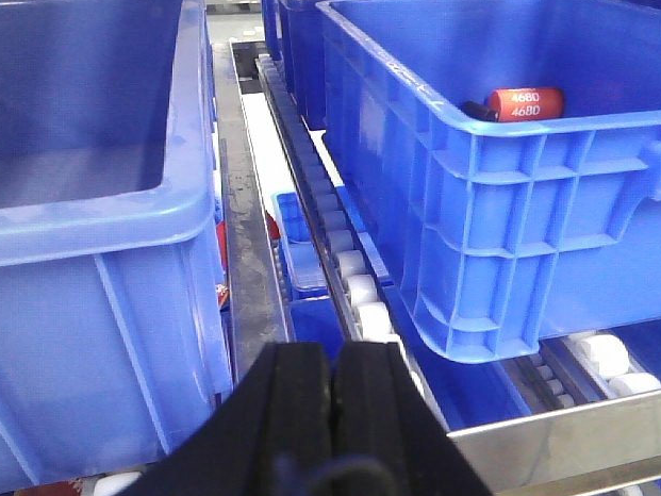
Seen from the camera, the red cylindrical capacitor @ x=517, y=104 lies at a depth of 66.2 cm.
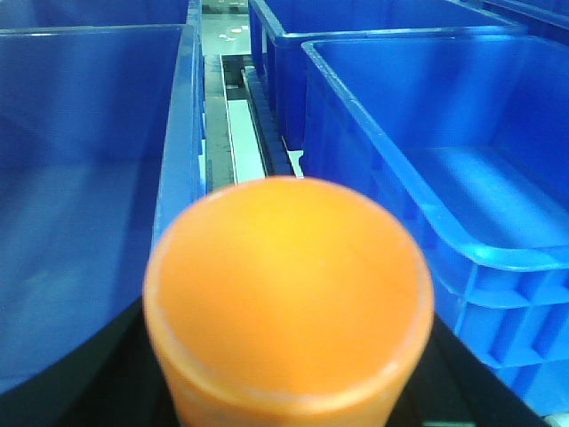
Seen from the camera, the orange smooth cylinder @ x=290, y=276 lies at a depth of 7.5 cm.
